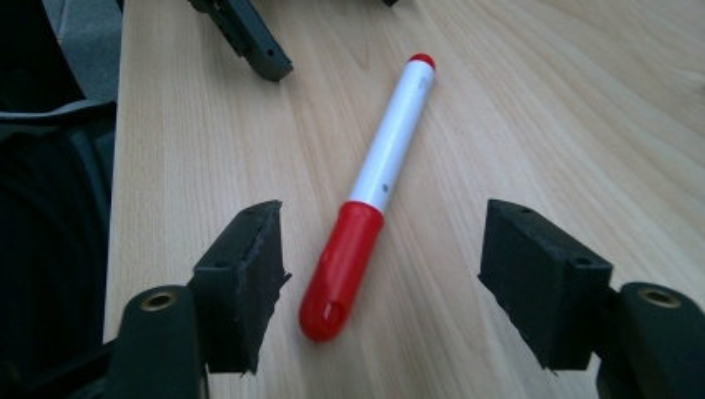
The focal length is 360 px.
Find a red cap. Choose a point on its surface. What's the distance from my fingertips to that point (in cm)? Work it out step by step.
Where the fingertips would meet: pixel (380, 220), depth ≈ 11.2 cm
Red cap: pixel (330, 296), depth ≈ 11.4 cm
Ahead = object depth − fingertip depth = 11.4 − 11.2 = 0.2 cm
Right of the fingertips ≈ -1.6 cm
Down from the fingertips ≈ 2.4 cm
Distance = √(ahead² + right² + down²) = √(0.2² + (-1.6)² + 2.4²) = 2.9 cm
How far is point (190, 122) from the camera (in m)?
0.171
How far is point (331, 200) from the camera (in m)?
0.148
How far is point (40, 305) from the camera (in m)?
0.151
